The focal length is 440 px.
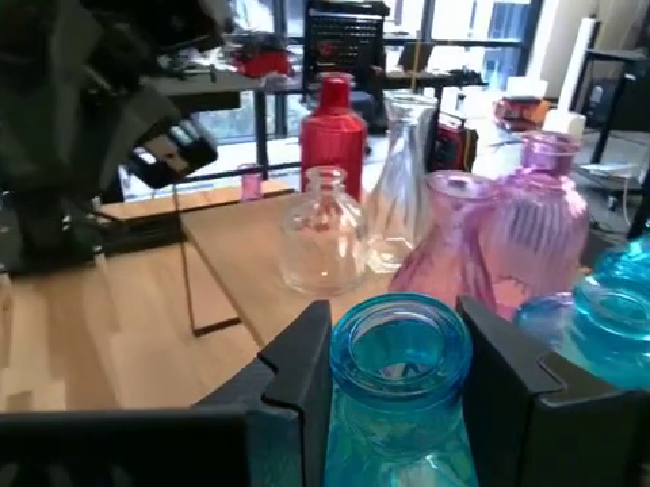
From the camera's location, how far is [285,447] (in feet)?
0.190

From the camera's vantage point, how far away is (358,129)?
38.8cm

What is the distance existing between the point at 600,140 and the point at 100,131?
3.844m

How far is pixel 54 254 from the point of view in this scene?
1.945 ft

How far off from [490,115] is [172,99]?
4.682 m

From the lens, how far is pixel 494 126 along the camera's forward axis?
4.812m

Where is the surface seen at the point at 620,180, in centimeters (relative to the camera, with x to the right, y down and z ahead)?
(214.7, -45.7, 305.3)

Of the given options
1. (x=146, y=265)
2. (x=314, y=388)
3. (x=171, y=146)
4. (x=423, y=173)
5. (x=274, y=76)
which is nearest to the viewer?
(x=314, y=388)

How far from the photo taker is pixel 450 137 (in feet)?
10.732

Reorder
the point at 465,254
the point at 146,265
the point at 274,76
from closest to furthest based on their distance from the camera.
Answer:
the point at 465,254, the point at 146,265, the point at 274,76

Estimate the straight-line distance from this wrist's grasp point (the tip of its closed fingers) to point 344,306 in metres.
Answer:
0.194

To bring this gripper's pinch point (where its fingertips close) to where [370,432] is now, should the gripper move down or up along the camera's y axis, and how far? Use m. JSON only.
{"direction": "down", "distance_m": 0.023}

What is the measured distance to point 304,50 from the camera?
6.974ft

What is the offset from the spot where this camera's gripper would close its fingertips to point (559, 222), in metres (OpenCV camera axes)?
(0.108, -0.030, 0.117)

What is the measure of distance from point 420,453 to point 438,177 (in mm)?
145

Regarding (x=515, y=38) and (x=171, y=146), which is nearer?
(x=171, y=146)

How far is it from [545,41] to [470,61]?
830mm

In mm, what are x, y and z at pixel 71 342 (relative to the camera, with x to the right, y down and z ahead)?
(-266, 105, 474)

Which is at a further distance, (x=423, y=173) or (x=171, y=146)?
(x=423, y=173)

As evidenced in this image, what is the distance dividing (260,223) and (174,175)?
4.48 inches

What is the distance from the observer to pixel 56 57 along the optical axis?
7.69 inches

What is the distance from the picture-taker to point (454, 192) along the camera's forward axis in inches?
7.73

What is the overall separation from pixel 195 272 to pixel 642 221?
9.085 feet

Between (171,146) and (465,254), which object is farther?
(171,146)

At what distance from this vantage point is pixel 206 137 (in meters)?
0.297

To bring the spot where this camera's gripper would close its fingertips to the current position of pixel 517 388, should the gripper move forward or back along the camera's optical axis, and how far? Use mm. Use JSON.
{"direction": "back", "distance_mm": 41}

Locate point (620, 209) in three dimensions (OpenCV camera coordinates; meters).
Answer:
(2.046, -0.239, 2.910)
